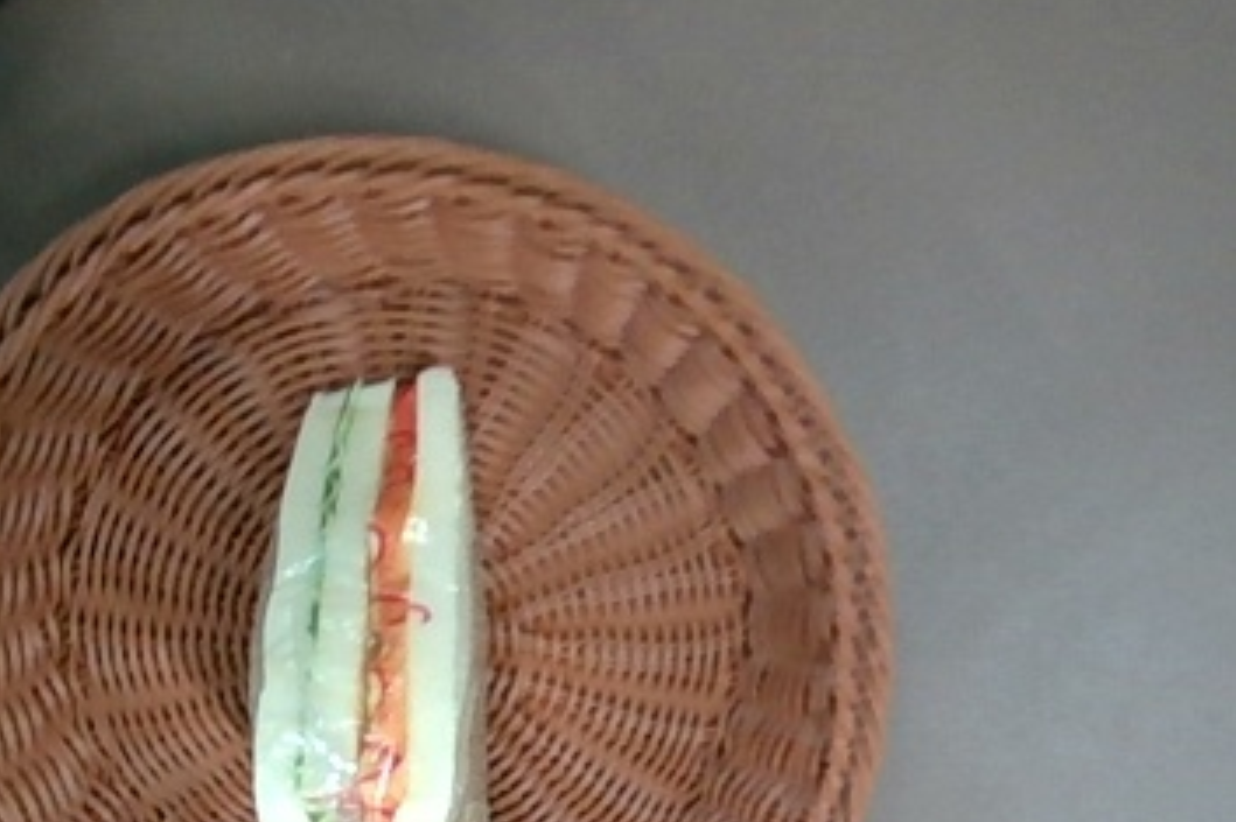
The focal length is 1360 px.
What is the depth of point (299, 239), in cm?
38.9
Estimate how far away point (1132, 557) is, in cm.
44.9
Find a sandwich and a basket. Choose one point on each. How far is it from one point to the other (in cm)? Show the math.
Sandwich: pixel (369, 627), depth ≈ 35.3 cm
Basket: pixel (677, 417), depth ≈ 42.1 cm
Gap across the image ≈ 10.5 cm
Depth gap = 42.1 - 35.3 = 6.8 cm
Total distance = sqrt(gap across the image^2 + depth gap^2) = sqrt(10.5^2 + 6.8^2) = 12.5 cm
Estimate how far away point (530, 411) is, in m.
0.418
